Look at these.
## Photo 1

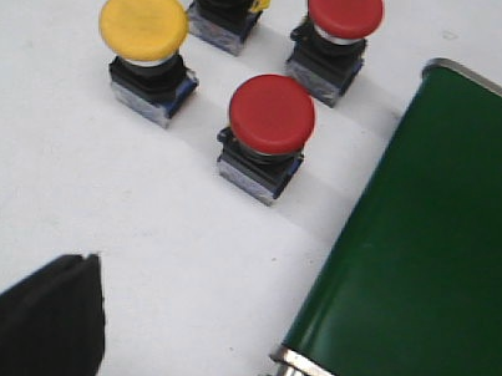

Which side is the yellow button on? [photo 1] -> left
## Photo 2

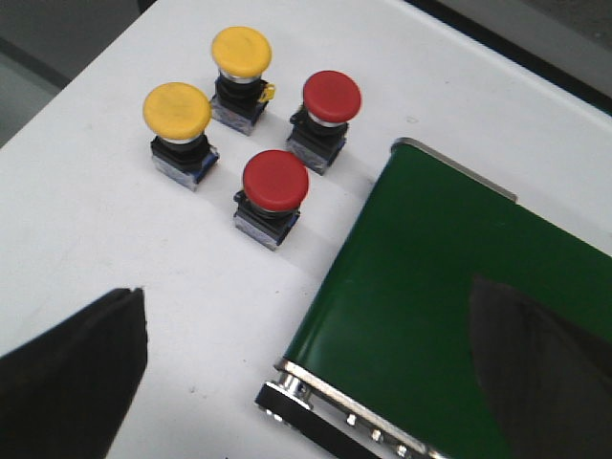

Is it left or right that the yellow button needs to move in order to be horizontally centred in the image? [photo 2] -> right
